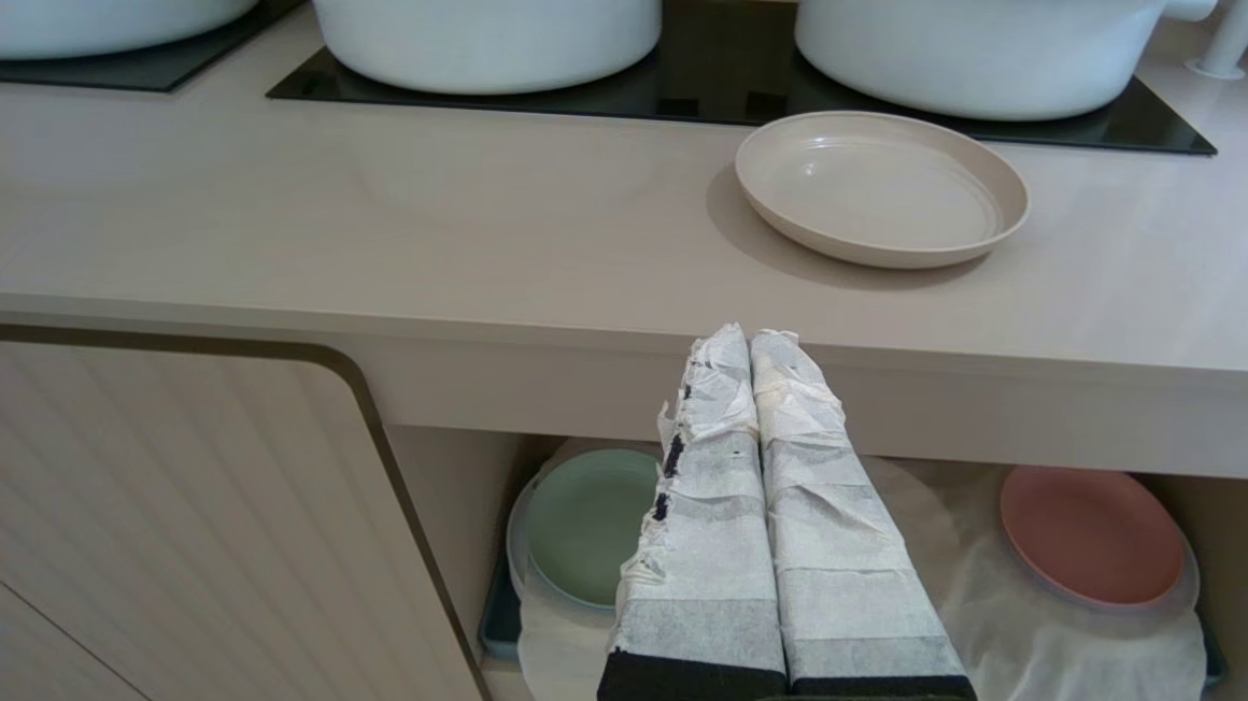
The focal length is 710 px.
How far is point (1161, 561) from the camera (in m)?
0.75
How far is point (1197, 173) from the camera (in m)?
0.55
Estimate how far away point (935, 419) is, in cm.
42.1
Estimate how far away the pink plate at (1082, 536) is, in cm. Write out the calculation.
Physical span: about 19.8 cm
Edge pixels: (1003, 531), (1188, 543)
Span in the image = sqrt((1188 - 1003)^2 + (543 - 531)^2) = 185 px
Distance from the camera = focal length * physical span / span in the image = 710 * 19.8 / 185 = 76.0 cm
